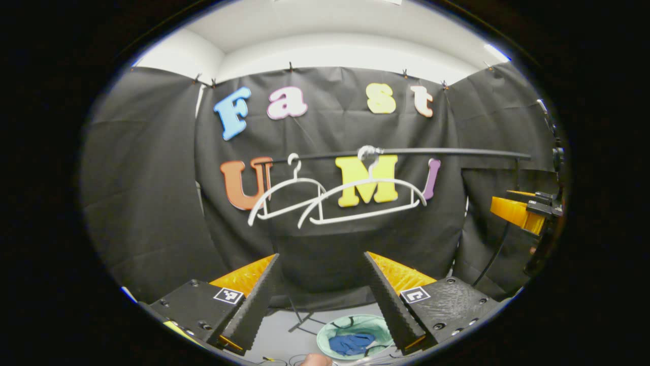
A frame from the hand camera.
[request] Estimate depth: point column 308, row 238.
A. 0.830 metres B. 1.869 metres C. 1.245 metres
[reply] A. 0.830 metres
[request] I want to know how far point column 283, row 291 is from point column 361, row 193.
A. 2.906 metres B. 5.134 metres C. 0.931 metres D. 1.645 metres
[reply] C. 0.931 metres
[request] Compared with point column 283, row 291, is point column 367, row 78 closer to the camera?
A. Yes B. No
[reply] A. Yes
[request] Depth of point column 251, row 185 from the viewer?
A. 1.483 metres B. 0.780 metres C. 2.820 metres
[reply] B. 0.780 metres
